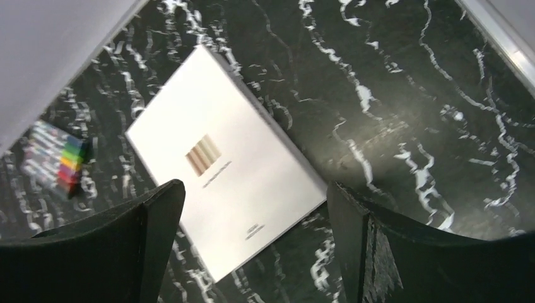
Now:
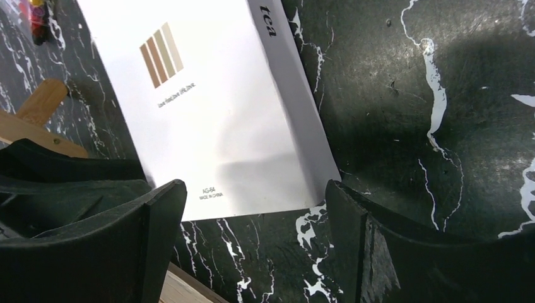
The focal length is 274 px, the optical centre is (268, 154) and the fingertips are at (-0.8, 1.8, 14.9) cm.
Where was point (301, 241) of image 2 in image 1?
[319, 284]
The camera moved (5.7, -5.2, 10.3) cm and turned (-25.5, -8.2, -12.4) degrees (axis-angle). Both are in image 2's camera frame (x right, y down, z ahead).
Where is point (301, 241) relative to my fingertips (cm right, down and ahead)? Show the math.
In image 1: (319, 284)
Lens distortion: small
Without the rotation = (319, 284) rotated by (25.5, 8.2, 12.4) degrees = (339, 167)
Parallax in y = 167 - 241 = -74 px
Pixels from centre = 167 - 154 = 13 px
Depth = (focal length * move down - pixels from centre * move ahead) / parallax = (274 * (-5.2) - 13 * 10.3) / (-74) = (-1424.8 - 133.9) / (-74) = -1558.7 / (-74) = 21.1 cm
Right of the camera = (x - centre x) * depth / focal length = (301 - 268) * 21.1 / 274 = 2.5 cm
Down from the camera = (y - centre y) * depth / focal length = (241 - 154) * 21.1 / 274 = 6.7 cm
From the fingertips = (right, down, depth) - fingertips = (2.5, 6.7, 21.1) - (-0.8, 1.8, 14.9) = (3.3, 4.9, 6.2) cm
Would closing now pinch that exact spot? no
